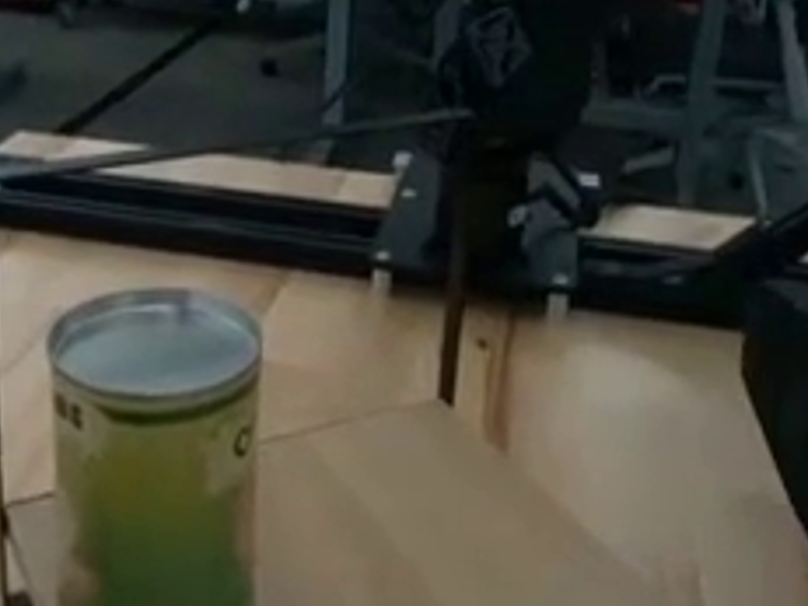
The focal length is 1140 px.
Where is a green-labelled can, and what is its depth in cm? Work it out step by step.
Position in the image: (159, 348)
Opposite edges: (57, 476), (250, 476)
Apparent size = 250 - 57 = 193 px
Physical size ≈ 5.9 cm
Distance from the camera = focal length × physical size / apparent size = 1140 × 5.9 / 193 = 34.8 cm
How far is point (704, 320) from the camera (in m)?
0.688
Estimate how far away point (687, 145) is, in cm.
295.6
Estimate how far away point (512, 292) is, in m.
0.704
